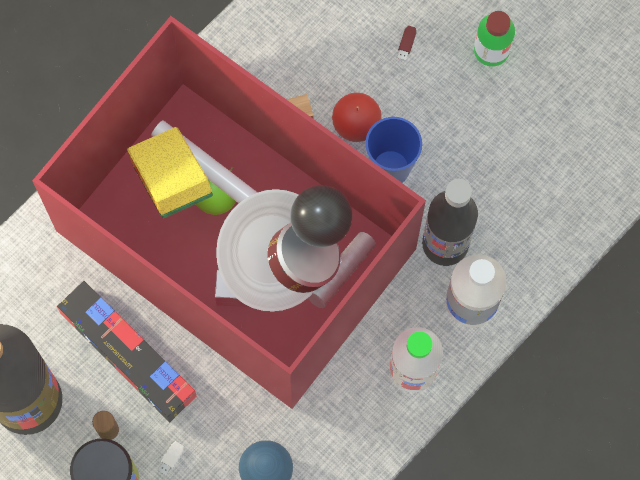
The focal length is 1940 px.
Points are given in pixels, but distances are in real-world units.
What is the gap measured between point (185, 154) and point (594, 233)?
538mm

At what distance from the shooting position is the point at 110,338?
7.877ft

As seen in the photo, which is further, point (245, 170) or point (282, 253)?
point (245, 170)

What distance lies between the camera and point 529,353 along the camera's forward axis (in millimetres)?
3145

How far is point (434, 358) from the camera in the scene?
2318mm

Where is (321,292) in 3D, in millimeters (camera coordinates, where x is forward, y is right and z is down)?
(2365, 2, 64)

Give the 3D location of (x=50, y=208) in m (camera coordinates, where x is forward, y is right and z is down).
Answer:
(2.351, -0.327, -0.038)

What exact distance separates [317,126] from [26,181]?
1.051 meters

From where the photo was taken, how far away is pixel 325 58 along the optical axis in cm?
254.2

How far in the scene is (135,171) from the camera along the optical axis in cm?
249.7

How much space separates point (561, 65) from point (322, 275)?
472 millimetres

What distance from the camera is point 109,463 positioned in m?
2.289

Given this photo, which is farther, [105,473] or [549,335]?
[549,335]

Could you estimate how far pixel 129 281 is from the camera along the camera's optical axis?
2423 millimetres

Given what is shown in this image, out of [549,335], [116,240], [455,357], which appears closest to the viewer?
[116,240]

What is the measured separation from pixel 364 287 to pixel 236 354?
0.185 meters

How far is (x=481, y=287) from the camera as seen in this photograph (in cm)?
232.2
